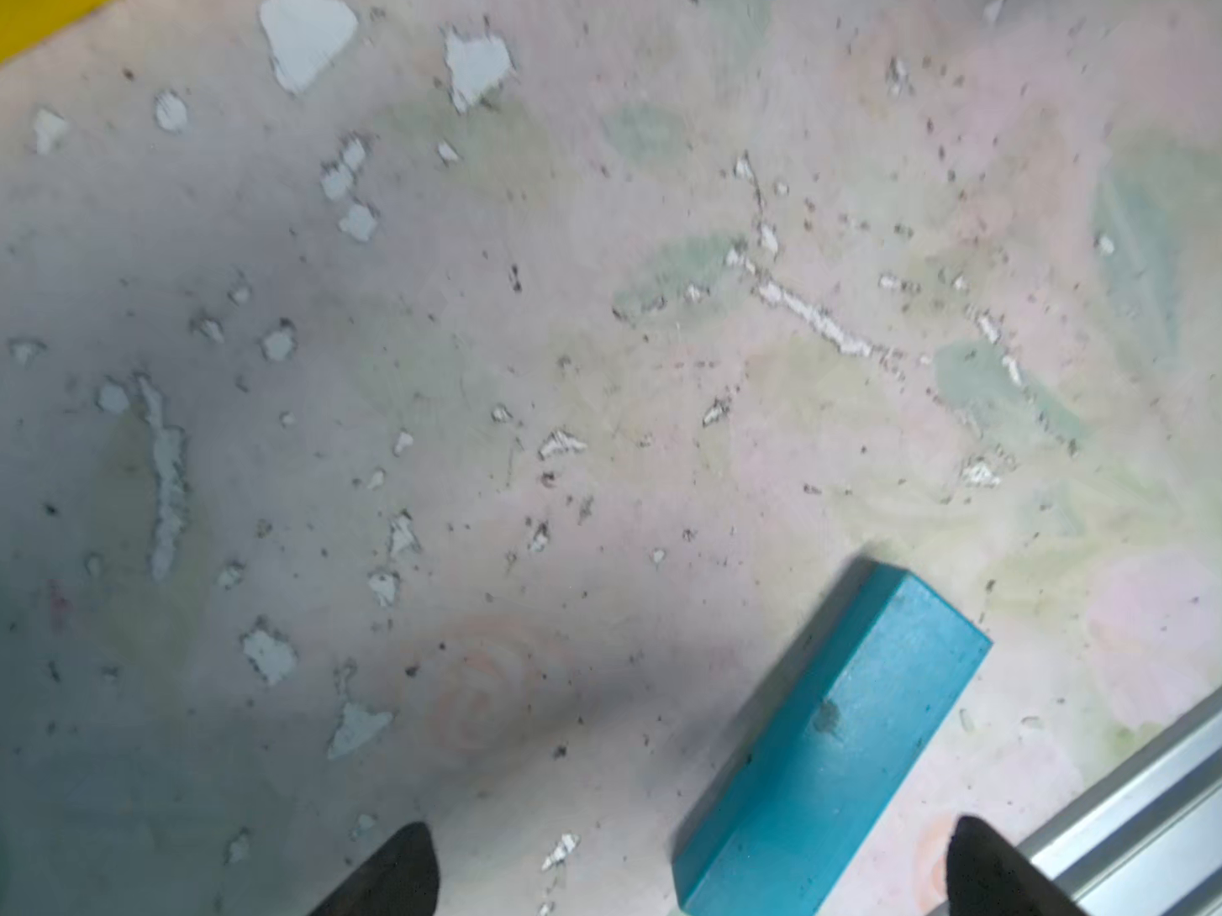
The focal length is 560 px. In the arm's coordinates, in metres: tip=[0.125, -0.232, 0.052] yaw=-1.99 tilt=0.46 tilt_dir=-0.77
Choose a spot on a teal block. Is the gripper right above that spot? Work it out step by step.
Teal block: at (833, 763)
Where the gripper would land: (661, 722)
Error right in the picture: about 0.039 m
Error up in the picture: about -0.007 m
Picture right, in the arm's axes = (cos(yaw), sin(yaw)) = (cos(-1.99), sin(-1.99)) = (-0.407, -0.913)
Picture up, in the arm's axes = (-sin(yaw), cos(yaw)) = (0.913, -0.407)
Move = error right * picture right + error up * picture up = 0.039 * (-0.407, -0.913) + (-0.007) * (0.913, -0.407) = (-0.022, -0.033) m
New position = tip + move = (0.125, -0.232) + (-0.022, -0.033) = (0.103, -0.265) m
Distance to move = sqrt((-0.022)^2 + (-0.033)^2) = 0.040 m
Lined up (within 0.02 m)? 0.040 >= 0.02, so no
